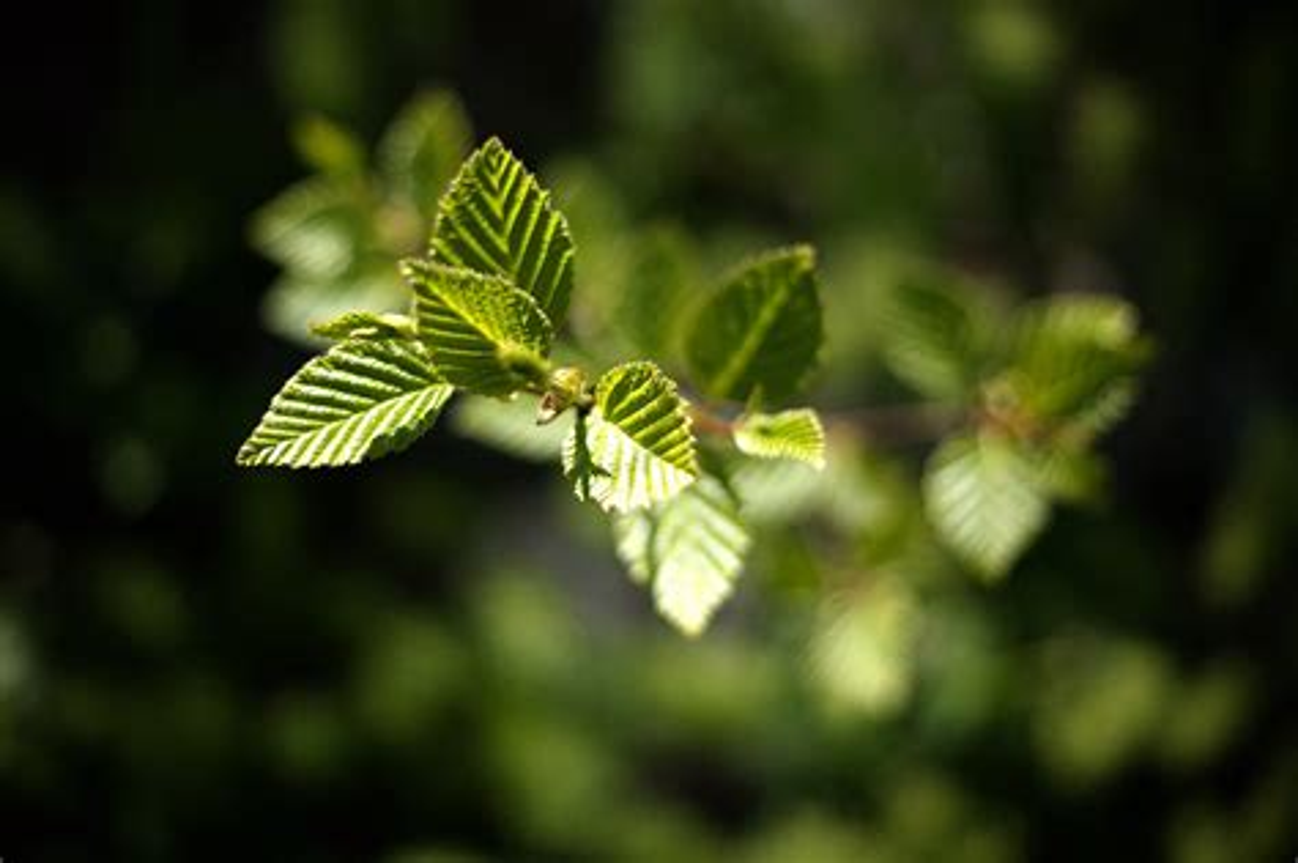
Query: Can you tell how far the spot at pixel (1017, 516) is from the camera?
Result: 32 cm
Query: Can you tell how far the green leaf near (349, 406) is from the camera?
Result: 23 cm
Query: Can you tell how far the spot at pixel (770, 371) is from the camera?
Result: 28 cm
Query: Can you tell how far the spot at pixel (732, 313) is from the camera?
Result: 28 cm
